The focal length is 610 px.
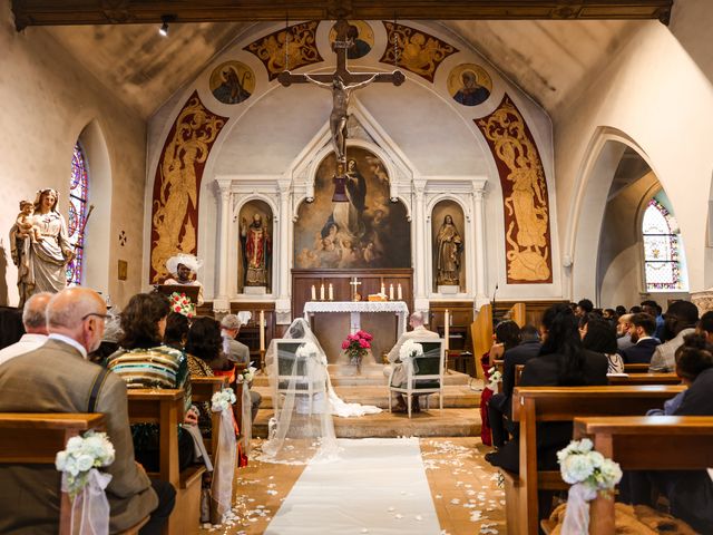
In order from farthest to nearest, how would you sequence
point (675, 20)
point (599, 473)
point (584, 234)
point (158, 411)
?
point (584, 234) → point (675, 20) → point (158, 411) → point (599, 473)

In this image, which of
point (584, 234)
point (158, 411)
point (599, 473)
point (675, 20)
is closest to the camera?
point (599, 473)

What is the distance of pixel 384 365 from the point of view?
37.6 ft

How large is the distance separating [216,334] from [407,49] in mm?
10328

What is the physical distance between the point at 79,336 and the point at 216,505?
7.02ft

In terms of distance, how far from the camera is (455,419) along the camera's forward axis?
724 centimetres

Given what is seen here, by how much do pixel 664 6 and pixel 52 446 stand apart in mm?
8515

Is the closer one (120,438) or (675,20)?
(120,438)

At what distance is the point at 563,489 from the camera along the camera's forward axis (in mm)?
3092

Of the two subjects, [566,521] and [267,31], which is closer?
[566,521]

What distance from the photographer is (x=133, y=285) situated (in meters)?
11.7

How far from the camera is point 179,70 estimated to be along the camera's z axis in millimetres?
12047

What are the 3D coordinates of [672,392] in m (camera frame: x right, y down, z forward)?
(1.62, 0.64, 3.14)

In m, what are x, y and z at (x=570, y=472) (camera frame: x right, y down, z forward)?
(0.72, 0.69, 2.06)

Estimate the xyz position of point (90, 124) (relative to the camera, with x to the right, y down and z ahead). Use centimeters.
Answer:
(-447, -241, 1032)

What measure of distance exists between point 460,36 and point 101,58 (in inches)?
281

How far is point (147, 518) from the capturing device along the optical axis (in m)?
2.41

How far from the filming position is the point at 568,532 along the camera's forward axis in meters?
2.17

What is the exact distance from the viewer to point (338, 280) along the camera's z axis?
12445mm

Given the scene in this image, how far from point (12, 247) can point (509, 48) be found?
9297 millimetres

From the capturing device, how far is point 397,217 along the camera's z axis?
42.1 feet

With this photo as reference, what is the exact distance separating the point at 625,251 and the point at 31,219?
1184cm
